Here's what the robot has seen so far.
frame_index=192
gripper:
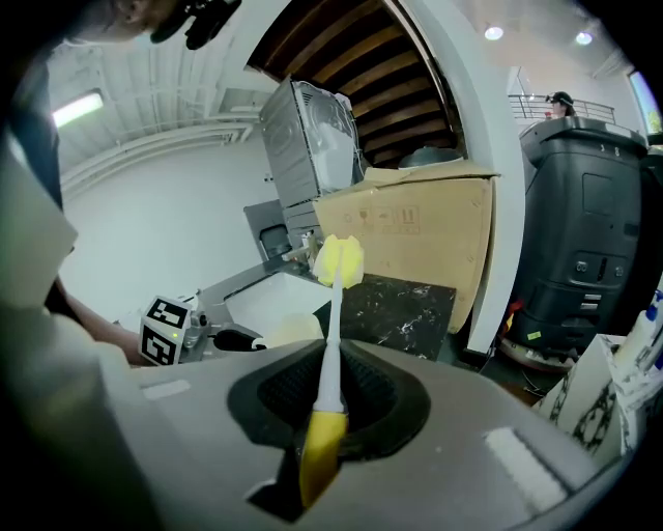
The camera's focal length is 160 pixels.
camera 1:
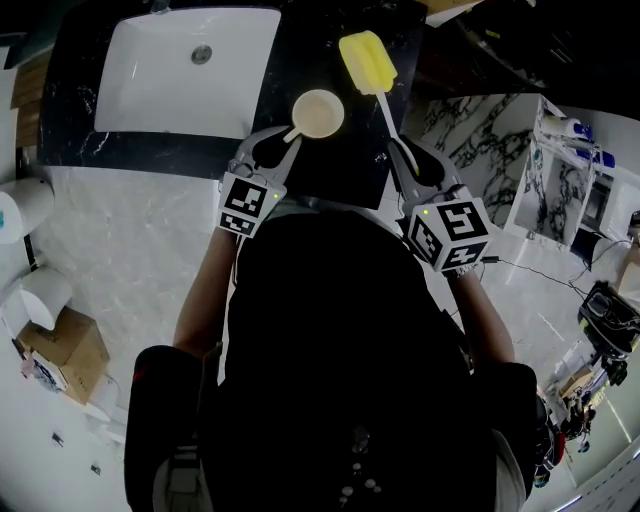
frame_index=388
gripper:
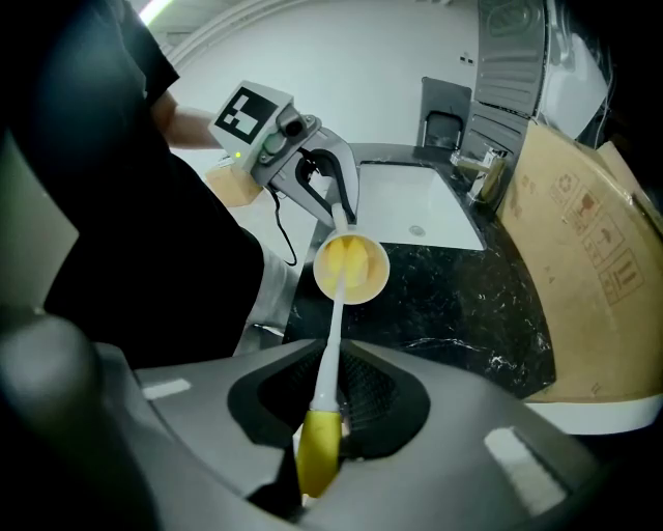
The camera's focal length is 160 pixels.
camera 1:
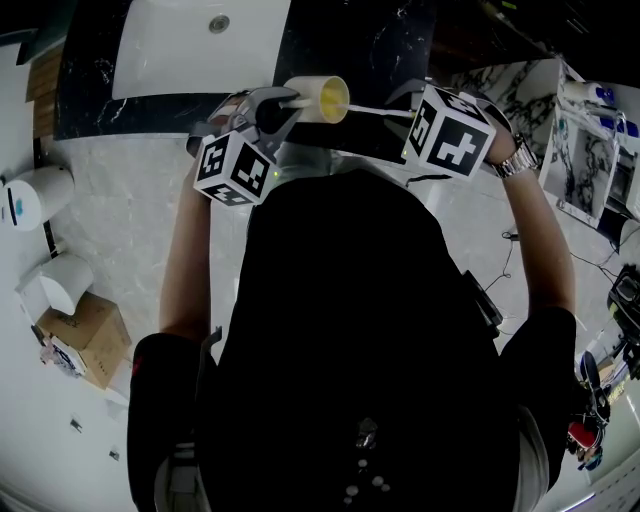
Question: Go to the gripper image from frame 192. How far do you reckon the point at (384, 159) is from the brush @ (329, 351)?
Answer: The Euclidean distance from the point at (384, 159) to the brush @ (329, 351) measures 105.2 in.

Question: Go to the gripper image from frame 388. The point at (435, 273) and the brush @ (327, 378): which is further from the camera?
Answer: Depth comparison of the point at (435, 273) and the brush @ (327, 378): the farther is the point at (435, 273).

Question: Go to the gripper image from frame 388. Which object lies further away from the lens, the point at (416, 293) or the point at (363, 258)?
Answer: Of the two, the point at (416, 293) and the point at (363, 258), the farther is the point at (416, 293).

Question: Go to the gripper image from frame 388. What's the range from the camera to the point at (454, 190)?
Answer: The range from the camera to the point at (454, 190) is 15.4 in.

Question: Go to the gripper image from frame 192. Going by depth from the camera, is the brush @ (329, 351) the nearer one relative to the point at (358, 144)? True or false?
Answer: true

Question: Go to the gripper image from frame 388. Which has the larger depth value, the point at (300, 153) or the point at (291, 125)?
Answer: Ranking the point at (300, 153) and the point at (291, 125) by depth, the farther comes out as the point at (300, 153).

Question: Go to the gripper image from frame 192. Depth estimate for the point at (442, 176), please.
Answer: The point at (442, 176) lies at roughly 9.1 in from the camera.

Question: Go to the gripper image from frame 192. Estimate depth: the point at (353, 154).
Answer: As far as I can tell, the point at (353, 154) is 37.3 in from the camera.

